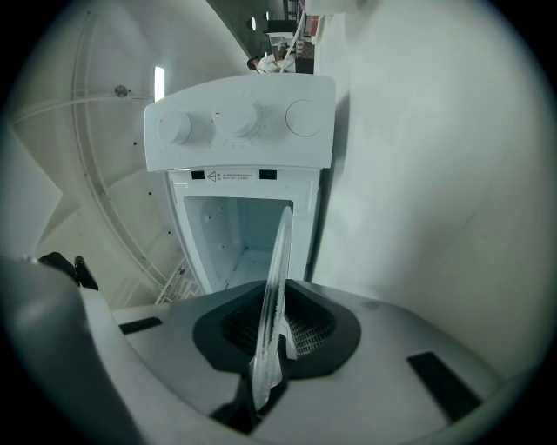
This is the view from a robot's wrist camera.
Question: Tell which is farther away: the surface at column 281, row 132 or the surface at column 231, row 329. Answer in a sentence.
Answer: The more distant is the surface at column 281, row 132.

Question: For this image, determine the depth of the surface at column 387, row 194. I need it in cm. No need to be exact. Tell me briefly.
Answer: Roughly 7 cm.

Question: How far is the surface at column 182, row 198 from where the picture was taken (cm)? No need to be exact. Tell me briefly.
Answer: About 18 cm.

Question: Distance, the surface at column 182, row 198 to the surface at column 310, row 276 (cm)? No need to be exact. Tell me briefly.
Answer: roughly 28 cm

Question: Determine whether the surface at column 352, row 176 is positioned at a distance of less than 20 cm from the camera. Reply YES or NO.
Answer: YES

